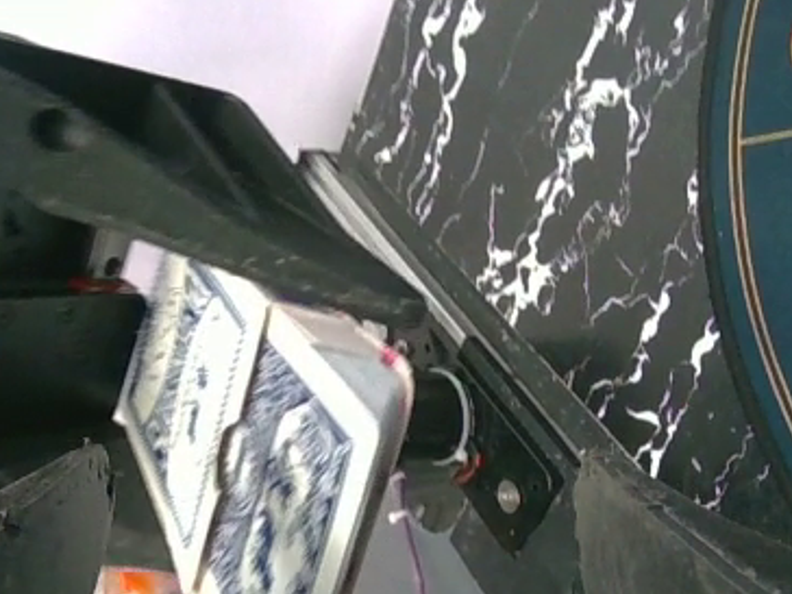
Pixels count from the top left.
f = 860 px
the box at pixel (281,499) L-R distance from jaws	0.4 inches to the left
